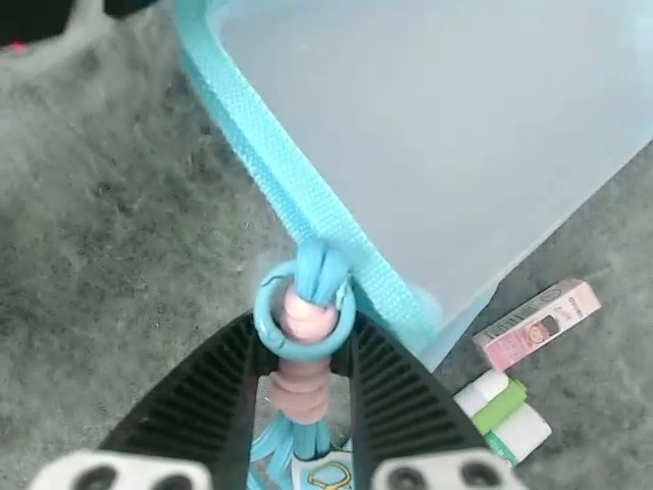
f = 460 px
How far from the camera would you say the spot at <347, 50> is? Answer: 8.3 inches
Is the spot at <625, 237> nearer than 5 inches to the camera or not? (yes/no) Answer: no
Depth to the spot at <275, 236>, please. Answer: 8.5 inches
From where this photo was taken, how far away is the spot at <516, 156>? Answer: 8.6 inches
If I drew a straight line from the spot at <347, 50> to the spot at <516, 156>, how long would it be? Answer: 3.7 inches
does the spot at <184, 213> exceed 10 inches in distance from the camera
(yes/no) Answer: no
